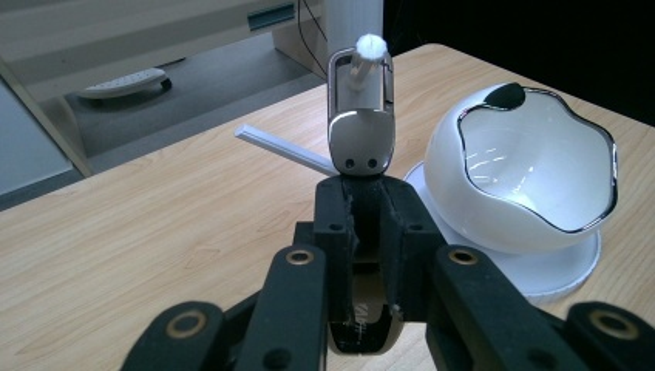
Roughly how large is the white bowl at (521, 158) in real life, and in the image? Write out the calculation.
Real span ~ 13.5 cm
Opposite edges: (425, 168), (615, 168)
Apparent span = 615 - 425 = 190 px
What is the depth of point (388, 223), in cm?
9.1
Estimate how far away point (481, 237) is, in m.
0.243
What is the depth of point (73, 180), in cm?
129.7
